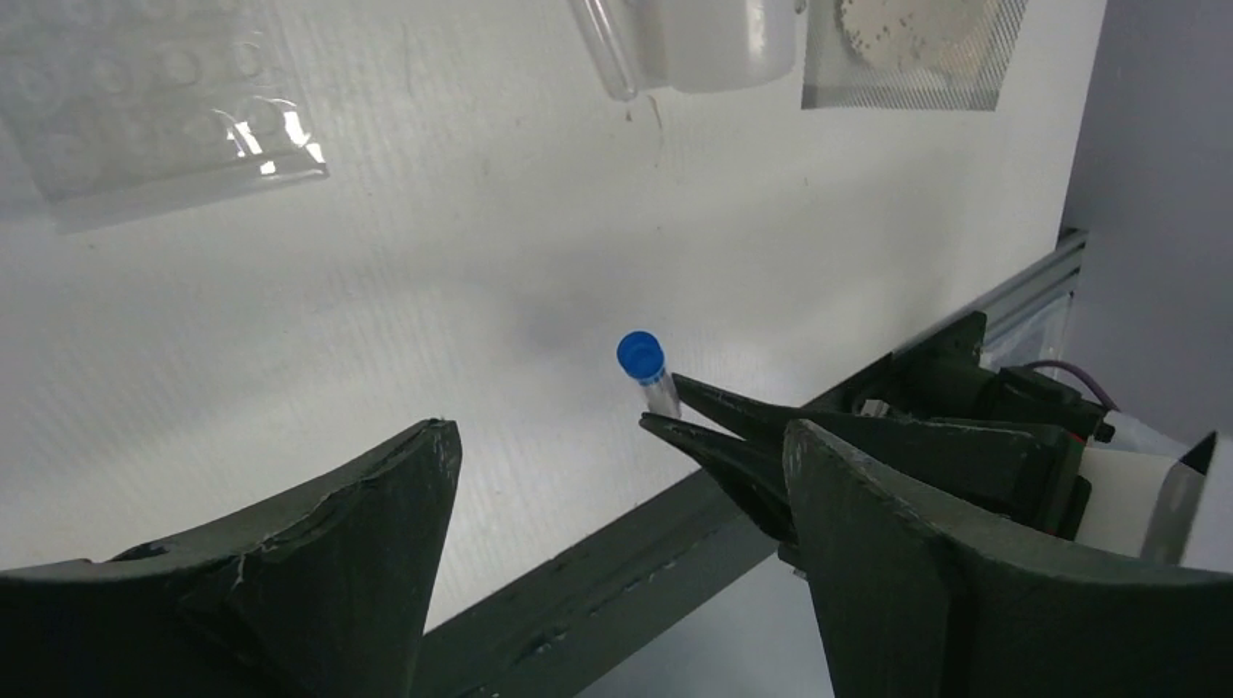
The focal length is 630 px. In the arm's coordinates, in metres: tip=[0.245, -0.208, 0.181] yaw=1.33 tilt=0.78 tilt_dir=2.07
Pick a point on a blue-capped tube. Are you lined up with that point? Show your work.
Blue-capped tube: pixel (640, 352)
Going straight down, the gripper lands at: (403, 286)
Error right in the image ≈ 0.026 m
Error up in the image ≈ 0.006 m (measured in the arm's xy plane; from this camera angle, the point appears below the landing spot)
Image right, in the arm's axes = (cos(yaw), sin(yaw)) = (cos(1.33), sin(1.33)) = (0.238, 0.971)
Image up, in the arm's axes = (-sin(yaw), cos(yaw)) = (-0.971, 0.238)
Move = error right * image right + error up * image up = 0.026 * (0.238, 0.971) + 0.006 * (-0.971, 0.238) = (0.000, 0.027) m
Target = tip + move = (0.245, -0.208) + (0.000, 0.027) = (0.245, -0.181) m
Distance to move = sqrt(0.000^2 + 0.027^2) = 0.027 m
Lined up (within 0.02 m)? 0.027 >= 0.02, so no
